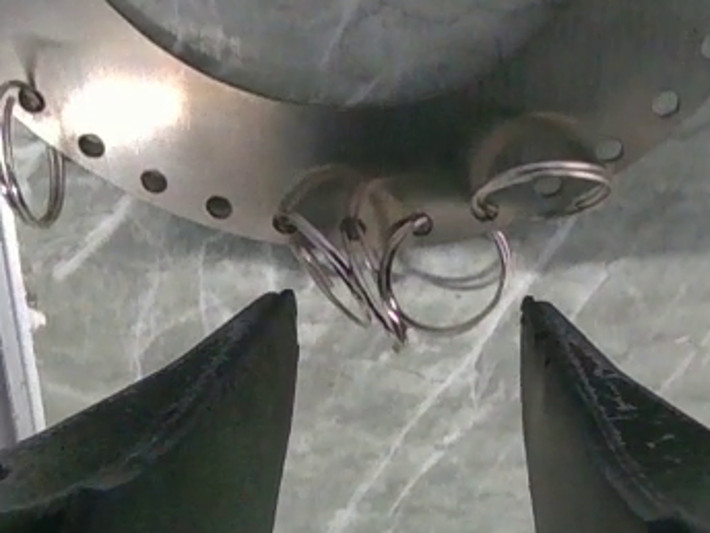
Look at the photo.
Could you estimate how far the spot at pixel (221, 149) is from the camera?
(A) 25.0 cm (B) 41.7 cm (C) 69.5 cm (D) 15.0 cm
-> (D) 15.0 cm
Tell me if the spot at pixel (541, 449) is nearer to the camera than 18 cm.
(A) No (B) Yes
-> (B) Yes
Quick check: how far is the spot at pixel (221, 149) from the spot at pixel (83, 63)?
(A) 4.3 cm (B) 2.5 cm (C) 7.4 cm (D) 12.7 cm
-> (B) 2.5 cm
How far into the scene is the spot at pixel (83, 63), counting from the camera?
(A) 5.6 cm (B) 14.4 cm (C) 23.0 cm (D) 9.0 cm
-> (B) 14.4 cm
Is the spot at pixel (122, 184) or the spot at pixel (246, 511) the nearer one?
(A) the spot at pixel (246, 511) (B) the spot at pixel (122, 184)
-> (A) the spot at pixel (246, 511)
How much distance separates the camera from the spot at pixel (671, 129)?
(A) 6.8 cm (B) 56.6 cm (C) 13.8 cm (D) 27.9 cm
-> (C) 13.8 cm
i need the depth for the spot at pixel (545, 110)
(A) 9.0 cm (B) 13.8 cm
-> (B) 13.8 cm
